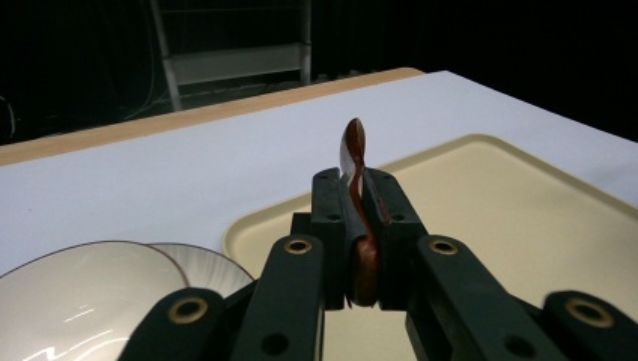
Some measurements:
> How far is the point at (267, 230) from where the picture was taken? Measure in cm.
33.9cm, roughly.
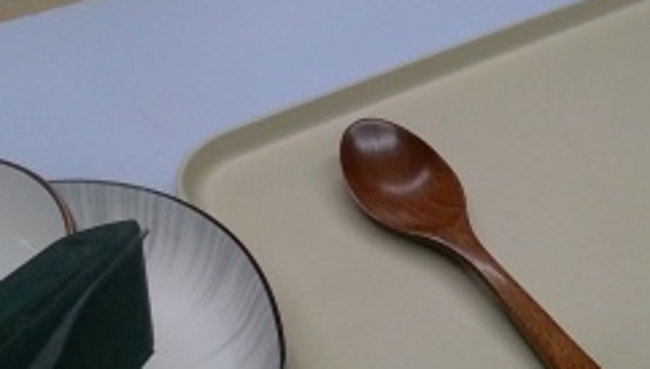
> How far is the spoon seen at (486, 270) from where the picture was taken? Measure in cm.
22.4cm, roughly.
